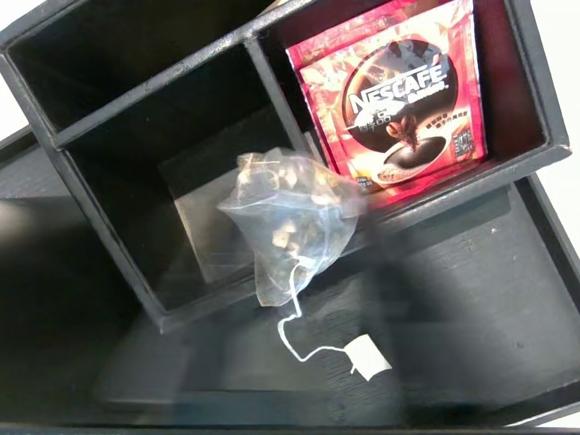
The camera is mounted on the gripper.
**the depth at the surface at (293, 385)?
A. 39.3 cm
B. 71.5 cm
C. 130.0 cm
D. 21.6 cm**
D. 21.6 cm

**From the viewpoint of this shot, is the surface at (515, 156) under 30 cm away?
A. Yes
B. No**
A. Yes

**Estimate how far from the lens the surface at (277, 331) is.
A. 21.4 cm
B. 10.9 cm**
A. 21.4 cm

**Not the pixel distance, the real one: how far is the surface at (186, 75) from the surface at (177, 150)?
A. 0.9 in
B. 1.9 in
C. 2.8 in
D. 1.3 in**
C. 2.8 in

